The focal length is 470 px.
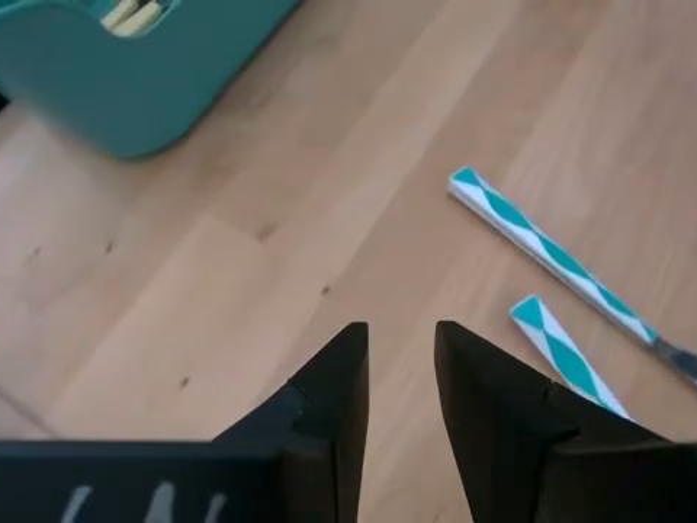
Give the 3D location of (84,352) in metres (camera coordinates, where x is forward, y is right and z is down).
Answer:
(0.255, -0.143, 0.049)

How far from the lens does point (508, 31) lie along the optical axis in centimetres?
29.6

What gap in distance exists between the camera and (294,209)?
26.9cm

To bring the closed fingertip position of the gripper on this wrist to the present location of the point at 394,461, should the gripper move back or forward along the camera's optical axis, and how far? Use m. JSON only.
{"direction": "forward", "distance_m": 0.095}

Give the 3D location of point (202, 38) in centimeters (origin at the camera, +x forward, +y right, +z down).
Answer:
(27.1, -8.4, -12.8)

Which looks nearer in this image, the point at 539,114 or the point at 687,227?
the point at 687,227

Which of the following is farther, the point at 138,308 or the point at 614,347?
the point at 138,308

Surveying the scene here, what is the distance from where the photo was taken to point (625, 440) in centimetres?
5.6

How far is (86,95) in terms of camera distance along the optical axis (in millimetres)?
244

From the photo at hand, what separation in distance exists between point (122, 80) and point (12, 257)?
0.138m

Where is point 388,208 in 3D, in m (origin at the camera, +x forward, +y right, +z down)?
(0.258, 0.022, -0.029)

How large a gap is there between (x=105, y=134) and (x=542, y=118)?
0.827 feet

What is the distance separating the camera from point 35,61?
218 millimetres

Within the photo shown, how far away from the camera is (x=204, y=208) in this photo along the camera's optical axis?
0.921 feet

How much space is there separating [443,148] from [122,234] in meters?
0.196

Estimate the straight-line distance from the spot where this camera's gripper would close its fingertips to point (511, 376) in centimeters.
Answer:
3.7

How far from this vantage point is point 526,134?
26.2 centimetres

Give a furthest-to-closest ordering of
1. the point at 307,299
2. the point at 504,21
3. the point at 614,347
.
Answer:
1. the point at 504,21
2. the point at 307,299
3. the point at 614,347

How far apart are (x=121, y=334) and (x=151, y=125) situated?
122 mm

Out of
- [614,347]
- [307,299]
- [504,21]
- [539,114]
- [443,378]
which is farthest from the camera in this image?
[504,21]

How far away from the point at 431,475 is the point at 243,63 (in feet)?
0.903

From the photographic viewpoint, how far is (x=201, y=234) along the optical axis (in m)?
0.274

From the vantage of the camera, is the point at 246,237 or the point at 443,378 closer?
the point at 443,378

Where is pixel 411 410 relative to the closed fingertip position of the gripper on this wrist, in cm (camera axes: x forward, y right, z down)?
(10.2, 1.7, 4.7)

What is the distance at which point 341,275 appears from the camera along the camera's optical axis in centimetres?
24.6

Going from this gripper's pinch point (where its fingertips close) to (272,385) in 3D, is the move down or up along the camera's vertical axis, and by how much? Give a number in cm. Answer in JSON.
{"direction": "down", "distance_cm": 4.0}
